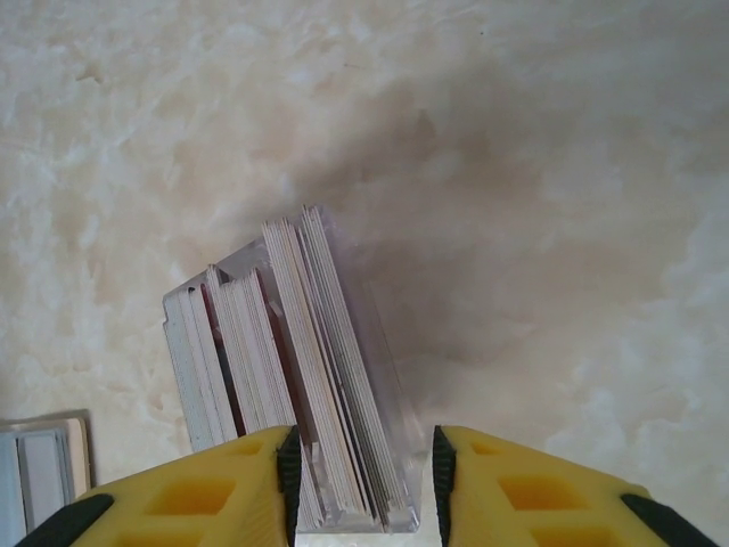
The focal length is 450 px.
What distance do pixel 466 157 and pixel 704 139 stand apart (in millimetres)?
82

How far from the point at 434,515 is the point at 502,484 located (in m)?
0.141

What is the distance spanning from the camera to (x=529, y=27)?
0.177m

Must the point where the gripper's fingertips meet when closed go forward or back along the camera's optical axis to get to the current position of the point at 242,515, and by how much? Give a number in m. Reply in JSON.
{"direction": "back", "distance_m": 0.032}

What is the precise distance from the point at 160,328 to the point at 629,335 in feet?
0.786

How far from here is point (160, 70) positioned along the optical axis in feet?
0.877

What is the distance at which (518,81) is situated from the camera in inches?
7.01

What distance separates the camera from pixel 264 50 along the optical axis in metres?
0.233

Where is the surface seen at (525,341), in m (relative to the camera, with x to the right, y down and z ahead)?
(0.063, 0.025, 0.176)

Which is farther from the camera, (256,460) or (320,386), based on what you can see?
(320,386)

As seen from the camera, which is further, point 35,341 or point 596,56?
point 35,341

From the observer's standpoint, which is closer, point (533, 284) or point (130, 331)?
point (533, 284)

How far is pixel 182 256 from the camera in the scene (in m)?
0.256

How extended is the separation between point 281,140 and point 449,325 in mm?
125

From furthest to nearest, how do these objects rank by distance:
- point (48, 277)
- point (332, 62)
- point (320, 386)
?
point (48, 277) → point (332, 62) → point (320, 386)

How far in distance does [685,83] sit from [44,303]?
0.383 m

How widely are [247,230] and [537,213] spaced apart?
0.143 metres

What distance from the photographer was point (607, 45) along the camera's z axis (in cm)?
16.5

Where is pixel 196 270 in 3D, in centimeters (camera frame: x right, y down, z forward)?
(-9.5, -0.4, 25.2)

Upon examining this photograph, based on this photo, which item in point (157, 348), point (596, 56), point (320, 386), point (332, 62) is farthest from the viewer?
point (157, 348)

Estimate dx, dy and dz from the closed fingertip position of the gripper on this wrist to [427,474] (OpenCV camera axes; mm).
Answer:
(26, 49, 98)

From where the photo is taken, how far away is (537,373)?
6.83 inches

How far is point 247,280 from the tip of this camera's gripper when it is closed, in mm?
71

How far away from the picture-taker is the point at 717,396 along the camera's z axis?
0.149m

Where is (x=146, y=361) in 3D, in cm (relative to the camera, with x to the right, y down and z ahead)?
(-13.1, 5.0, 26.8)

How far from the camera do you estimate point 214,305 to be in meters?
0.168

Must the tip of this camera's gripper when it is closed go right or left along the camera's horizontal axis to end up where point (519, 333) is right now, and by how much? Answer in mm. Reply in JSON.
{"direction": "right", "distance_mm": 61}
